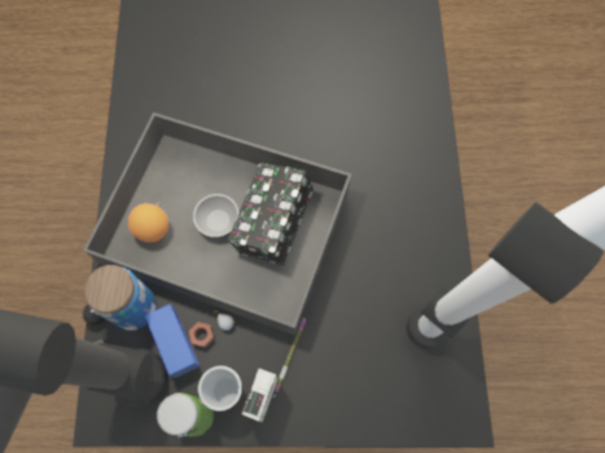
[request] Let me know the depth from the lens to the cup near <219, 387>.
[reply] Around 90.0 cm
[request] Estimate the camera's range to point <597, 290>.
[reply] Around 165.5 cm
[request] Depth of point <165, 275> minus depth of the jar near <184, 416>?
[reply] Around 23.3 cm
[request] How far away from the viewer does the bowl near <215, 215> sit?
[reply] Around 101.6 cm
